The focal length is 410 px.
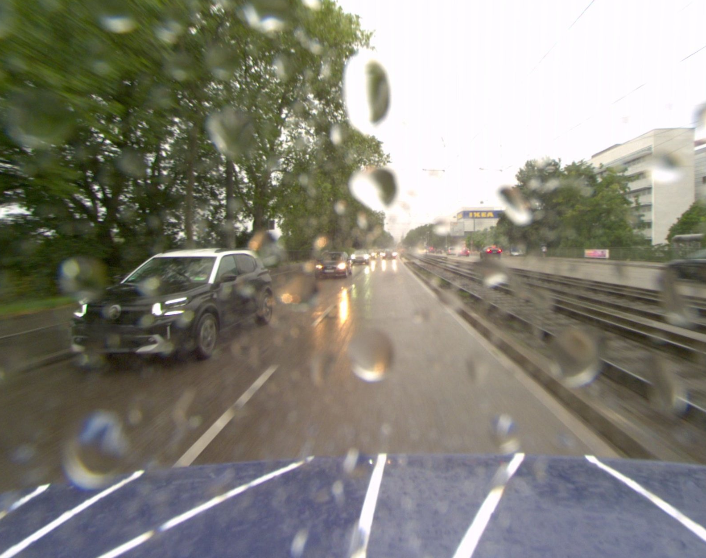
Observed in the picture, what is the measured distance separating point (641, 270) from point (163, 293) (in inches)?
1227

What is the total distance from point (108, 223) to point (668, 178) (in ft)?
298

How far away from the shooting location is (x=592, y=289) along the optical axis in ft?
48.9

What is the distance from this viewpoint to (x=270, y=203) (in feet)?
103

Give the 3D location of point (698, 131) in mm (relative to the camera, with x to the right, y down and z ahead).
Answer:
(66602, -28192, 71400)

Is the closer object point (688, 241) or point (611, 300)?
point (611, 300)

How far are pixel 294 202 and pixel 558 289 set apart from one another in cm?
2480

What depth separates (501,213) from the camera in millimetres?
68934

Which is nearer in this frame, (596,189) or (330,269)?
(330,269)

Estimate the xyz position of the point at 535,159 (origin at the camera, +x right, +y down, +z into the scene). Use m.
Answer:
(31.10, -20.19, 65.15)

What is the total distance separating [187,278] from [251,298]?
4.05 feet

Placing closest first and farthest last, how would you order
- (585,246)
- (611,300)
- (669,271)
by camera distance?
(611,300), (669,271), (585,246)

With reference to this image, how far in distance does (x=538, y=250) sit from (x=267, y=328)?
58.1 metres

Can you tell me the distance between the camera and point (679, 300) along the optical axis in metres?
10.6

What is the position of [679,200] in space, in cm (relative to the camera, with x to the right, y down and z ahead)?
(6336, -1505, 7300)

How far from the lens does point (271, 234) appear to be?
35.0 meters

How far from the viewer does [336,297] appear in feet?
45.8

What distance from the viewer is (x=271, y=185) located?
33283mm

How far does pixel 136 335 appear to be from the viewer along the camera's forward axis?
5742mm

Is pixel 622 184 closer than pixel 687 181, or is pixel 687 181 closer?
pixel 622 184

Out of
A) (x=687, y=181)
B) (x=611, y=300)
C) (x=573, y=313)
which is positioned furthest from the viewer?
(x=687, y=181)

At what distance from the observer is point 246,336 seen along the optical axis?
8122 millimetres

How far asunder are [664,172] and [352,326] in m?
90.7
